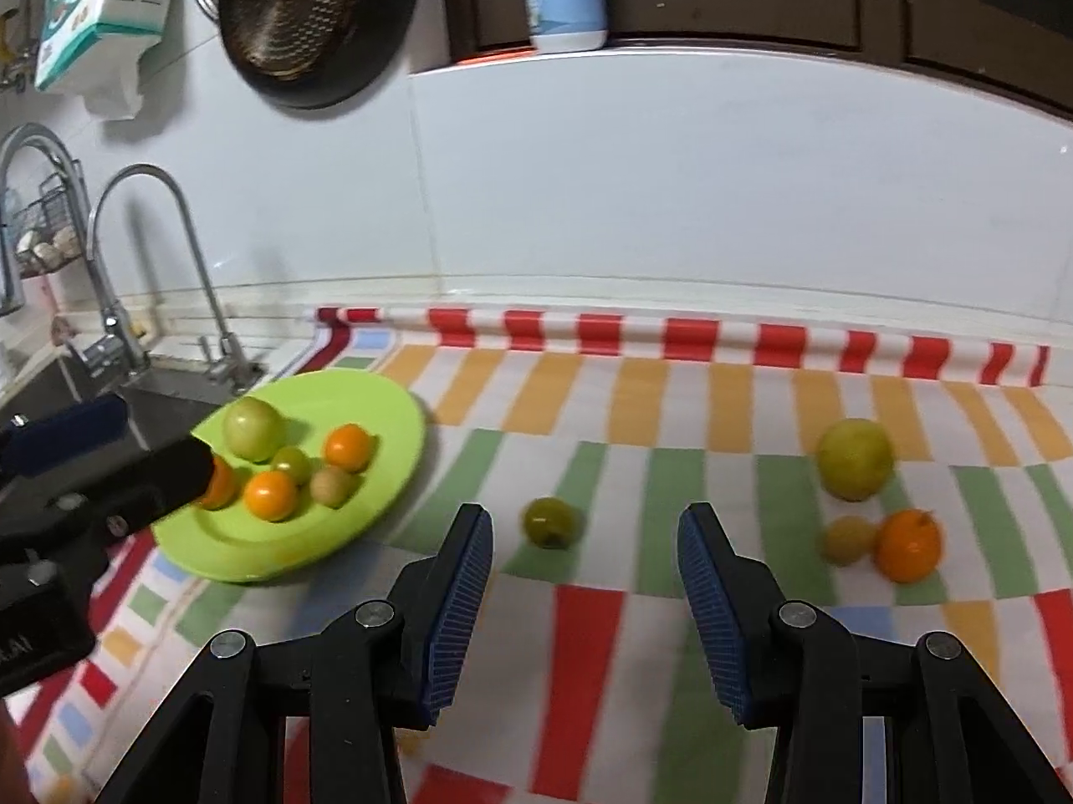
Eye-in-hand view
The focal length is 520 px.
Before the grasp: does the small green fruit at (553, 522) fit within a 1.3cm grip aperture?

No.

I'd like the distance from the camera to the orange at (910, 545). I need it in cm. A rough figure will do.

22cm.

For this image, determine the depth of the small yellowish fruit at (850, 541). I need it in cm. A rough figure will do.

23cm.

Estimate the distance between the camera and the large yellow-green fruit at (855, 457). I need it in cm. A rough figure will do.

26cm.

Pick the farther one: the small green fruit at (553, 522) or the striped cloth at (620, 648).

The small green fruit.

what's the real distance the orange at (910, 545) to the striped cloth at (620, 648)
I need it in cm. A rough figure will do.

16cm.

